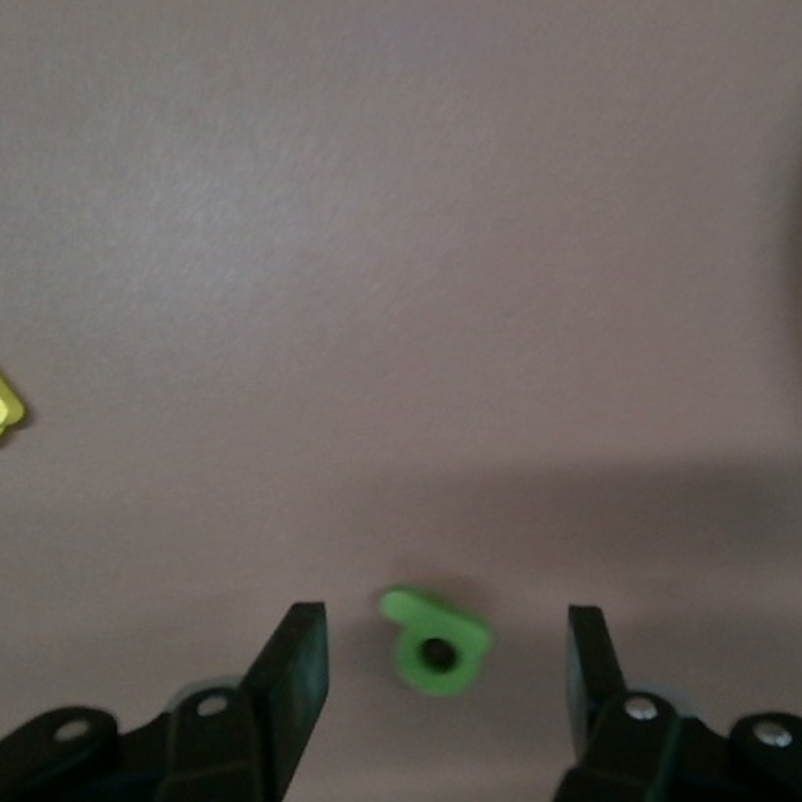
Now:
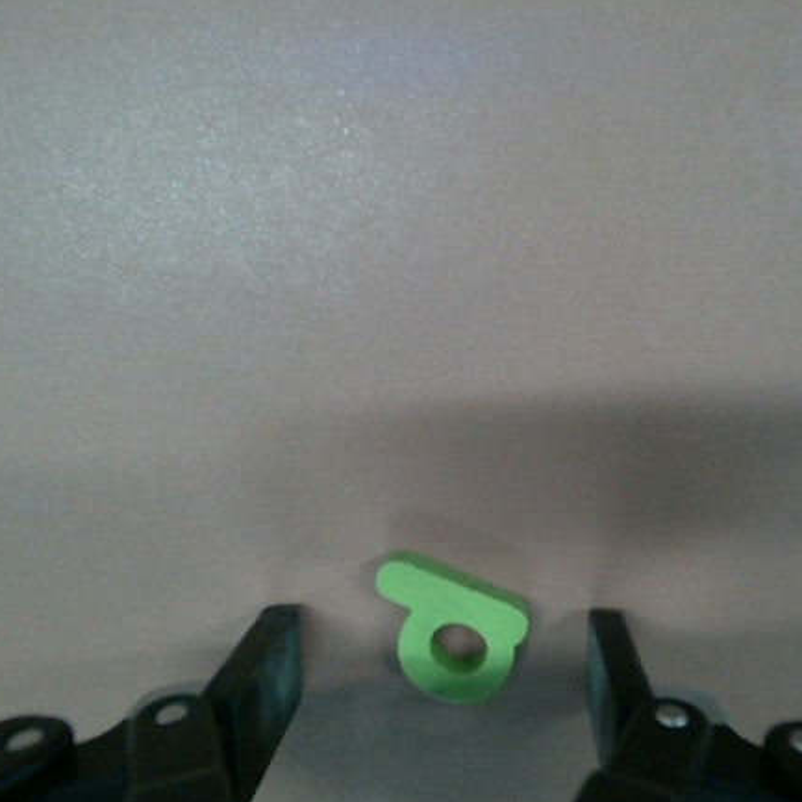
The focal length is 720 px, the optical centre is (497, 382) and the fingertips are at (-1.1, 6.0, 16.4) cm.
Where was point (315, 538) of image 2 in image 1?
[335, 570]
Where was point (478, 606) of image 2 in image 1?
[456, 626]
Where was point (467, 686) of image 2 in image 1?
[446, 683]
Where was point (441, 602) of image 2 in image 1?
[428, 623]
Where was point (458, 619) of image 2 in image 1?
[440, 635]
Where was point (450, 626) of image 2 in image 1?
[434, 640]
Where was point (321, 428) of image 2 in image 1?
[339, 488]
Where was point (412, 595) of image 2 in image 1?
[406, 616]
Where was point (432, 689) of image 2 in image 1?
[419, 685]
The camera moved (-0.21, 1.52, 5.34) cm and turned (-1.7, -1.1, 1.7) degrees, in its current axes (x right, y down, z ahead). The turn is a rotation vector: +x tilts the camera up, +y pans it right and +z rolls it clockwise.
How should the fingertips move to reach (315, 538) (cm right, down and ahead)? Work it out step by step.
Match in image 1: (335, 570)
Lens distortion: small
Corrected for the turn = (335, 570) rotated by (1.7, 1.1, -1.7) degrees = (356, 551)
Shift in x = 356 − 315 = 41 px
Pixels from centre = 356 − 497 = -141 px
Depth = (focal length × move right − pixels from centre × move ahead) / shift = (720 × (-0.21) − (-141) × 5.34) / 41 = (-151.2 − (-752.94)) / 41 = 601.74 / 41 = 14.7 cm
Right of the camera = (x − centre x) × depth / focal length = (315 − 497) × 14.7 / 720 = -3.7 cm
Down from the camera = (y − centre y) × depth / focal length = (538 − 382) × 14.7 / 720 = 3.2 cm
From the fingertips = (right, down, depth) − fingertips = (-3.7, 3.2, 14.7) − (-1.1, 6.0, 16.4) = (-2.6, -2.8, -1.7) cm
Between the fingers? no
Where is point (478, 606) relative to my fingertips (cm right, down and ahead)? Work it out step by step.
Match in image 1: (456, 626)
Lens distortion: small
Corrected for the turn = (456, 626) rotated by (1.7, 1.1, -1.7) degrees = (477, 603)
Shift in y = 603 − 606 = -3 px, too small to triangulate
Depth by eye ≈ 14.6 cm
Right of the camera = (x − centre x) × depth / focal length = (478 − 497) × 14.6 / 720 = -0.4 cm
Down from the camera = (y − centre y) × depth / focal length = (606 − 382) × 14.6 / 720 = 4.5 cm
From the fingertips = (right, down, depth) − fingertips = (-0.4, 4.5, 14.6) − (-1.1, 6.0, 16.4) = (0.7, -1.5, -1.8) cm
Between the fingers? maybe
